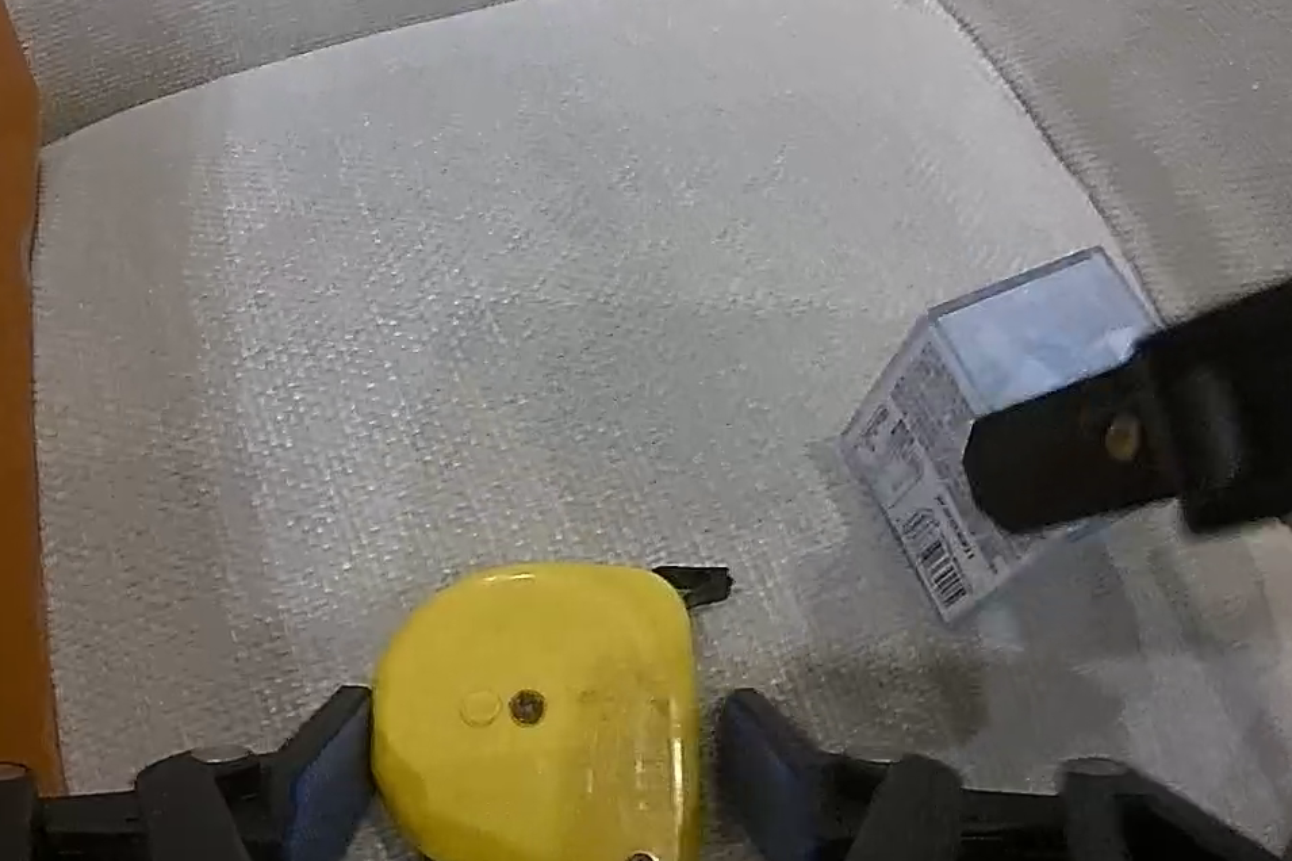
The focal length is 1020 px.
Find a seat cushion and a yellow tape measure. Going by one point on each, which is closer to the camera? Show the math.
Seat cushion: pixel (522, 274), depth ≈ 20.6 cm
Yellow tape measure: pixel (540, 743), depth ≈ 13.0 cm
Comparison: 13.0 < 20.6
Closer: yellow tape measure
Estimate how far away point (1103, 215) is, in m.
0.243
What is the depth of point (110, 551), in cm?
16.8
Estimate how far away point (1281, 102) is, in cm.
19.7
